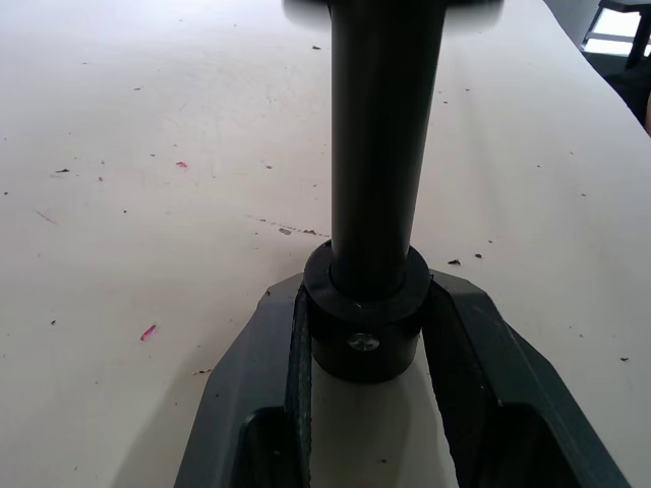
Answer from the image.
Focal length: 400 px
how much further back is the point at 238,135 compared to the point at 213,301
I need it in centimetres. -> 6.8 cm
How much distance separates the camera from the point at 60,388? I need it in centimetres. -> 9.5 cm
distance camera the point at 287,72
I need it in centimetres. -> 23.1 cm
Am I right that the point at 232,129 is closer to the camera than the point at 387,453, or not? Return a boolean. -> false
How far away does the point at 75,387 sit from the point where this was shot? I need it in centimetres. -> 9.5 cm
